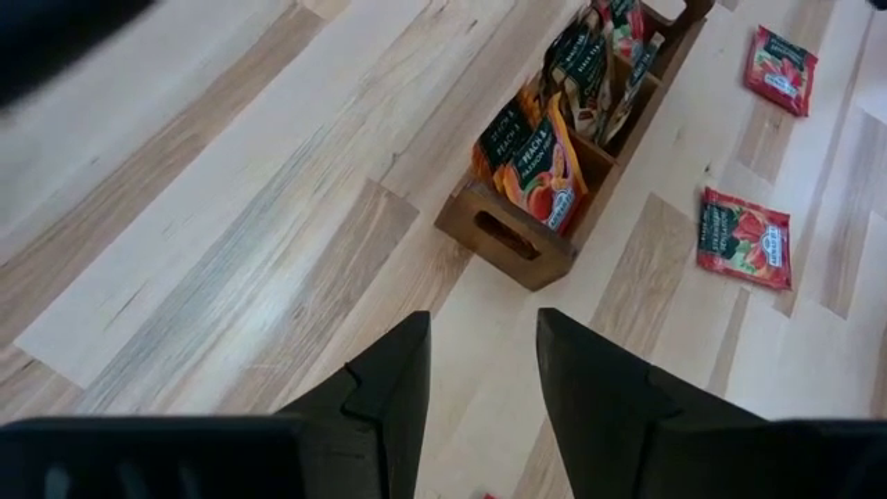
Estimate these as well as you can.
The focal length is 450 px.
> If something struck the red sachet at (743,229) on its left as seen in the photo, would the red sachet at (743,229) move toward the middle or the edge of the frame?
the edge
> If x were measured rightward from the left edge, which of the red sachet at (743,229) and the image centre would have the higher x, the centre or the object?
the object
